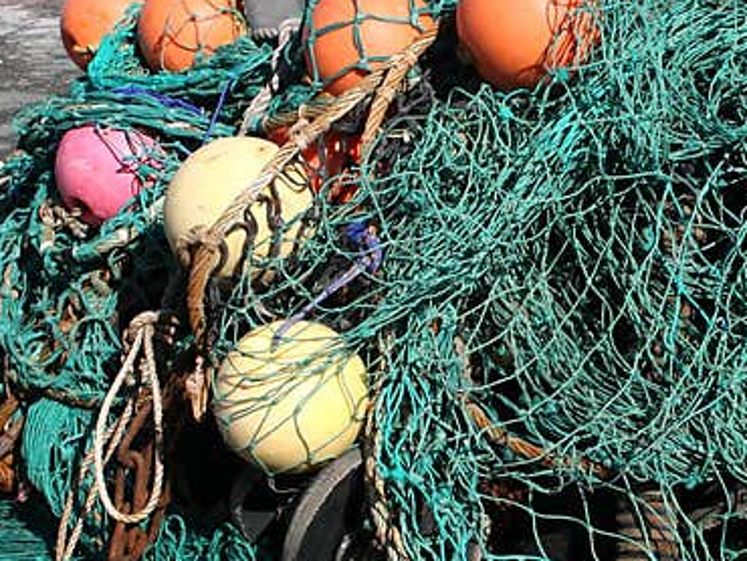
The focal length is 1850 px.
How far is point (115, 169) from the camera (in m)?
4.020
